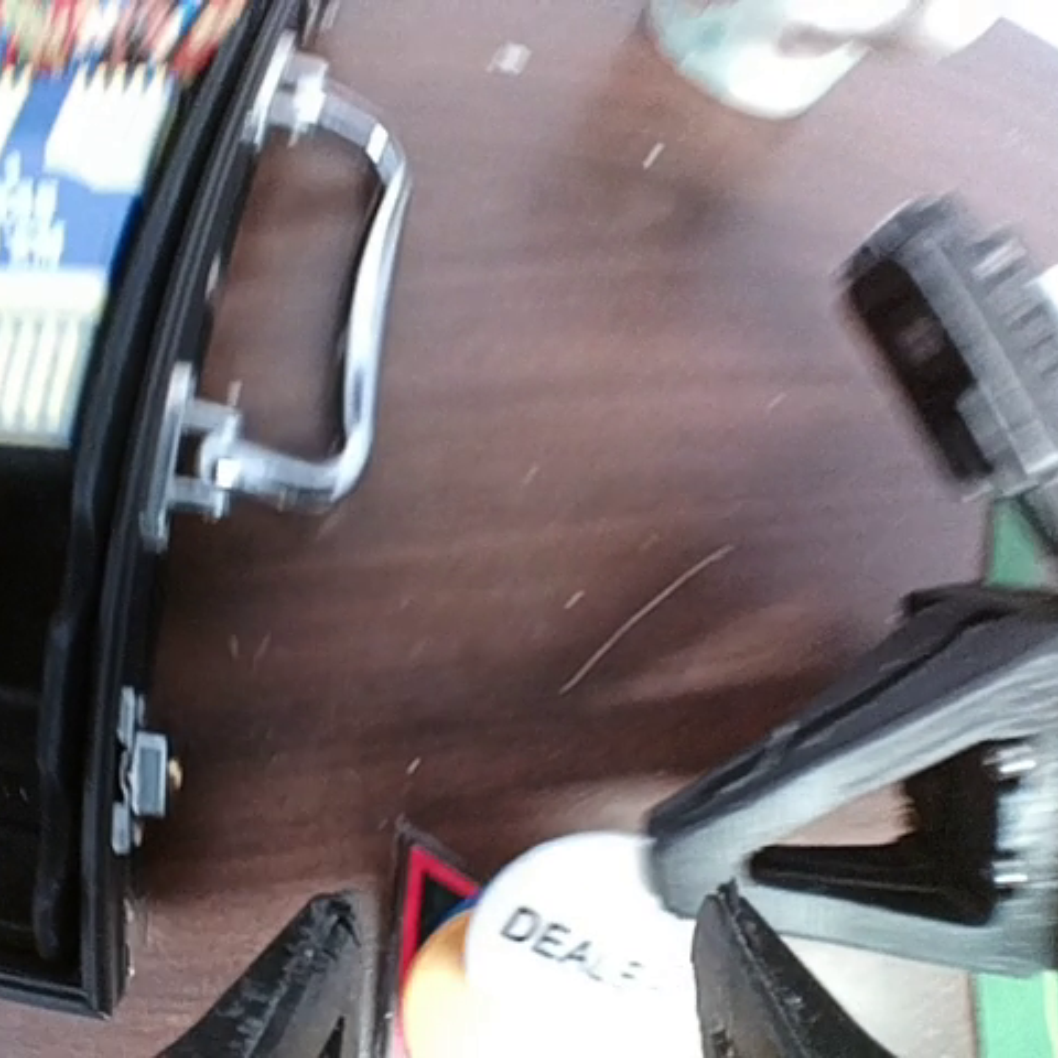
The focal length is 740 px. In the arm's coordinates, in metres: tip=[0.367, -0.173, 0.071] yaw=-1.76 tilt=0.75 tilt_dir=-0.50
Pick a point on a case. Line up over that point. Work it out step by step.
Case: pixel (93, 664)
Where the gripper would land: (486, 893)
Gap right in the image ≈ -0.068 m
Gap up in the image ≈ 0.037 m
Image right, in the arm's axes = (cos(yaw), sin(yaw)) = (cos(-1.76), sin(-1.76)) = (-0.188, -0.982)
Image up, in the arm's axes = (-sin(yaw), cos(yaw)) = (0.982, -0.188)
Move = gap right * image right + gap up * image up = -0.068 * (-0.188, -0.982) + 0.037 * (0.982, -0.188) = (0.049, 0.060) m
Goal = tip + move = (0.367, -0.173) + (0.049, 0.060) = (0.416, -0.113) m
Distance to move = sqrt(0.049^2 + 0.060^2) = 0.077 m
Lined up before moving (within 0.02 m)? 0.077 >= 0.02, so no
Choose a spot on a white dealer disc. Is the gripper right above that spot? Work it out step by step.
White dealer disc: pixel (571, 955)
Where the gripper would land: (486, 893)
Gap right in the image ≈ 0.015 m
Gap up in the image ≈ -0.011 m
Image right, in the arm's axes = (cos(yaw), sin(yaw)) = (cos(-1.76), sin(-1.76)) = (-0.188, -0.982)
Image up, in the arm's axes = (-sin(yaw), cos(yaw)) = (0.982, -0.188)
Move = gap right * image right + gap up * image up = 0.015 * (-0.188, -0.982) + (-0.011) * (0.982, -0.188) = (-0.014, -0.013) m
Goal = tip + move = (0.367, -0.173) + (-0.014, -0.013) = (0.353, -0.186) m
Distance to move = sqrt((-0.014)^2 + (-0.013)^2) = 0.019 m
Lined up (within 0.02 m)? 0.019 < 0.02, so yes
